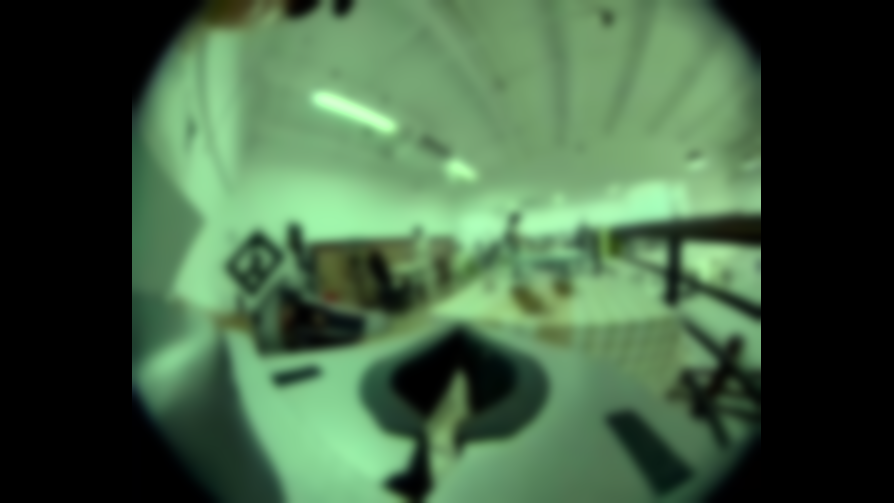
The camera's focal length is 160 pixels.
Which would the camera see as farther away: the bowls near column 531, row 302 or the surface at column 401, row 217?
the surface at column 401, row 217
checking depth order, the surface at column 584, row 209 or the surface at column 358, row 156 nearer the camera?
the surface at column 358, row 156
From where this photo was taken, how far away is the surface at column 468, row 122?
8.3 ft
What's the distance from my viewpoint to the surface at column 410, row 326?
6.9 ft
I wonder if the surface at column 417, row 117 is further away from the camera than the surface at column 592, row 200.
no
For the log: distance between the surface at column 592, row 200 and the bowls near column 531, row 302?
17.8 ft
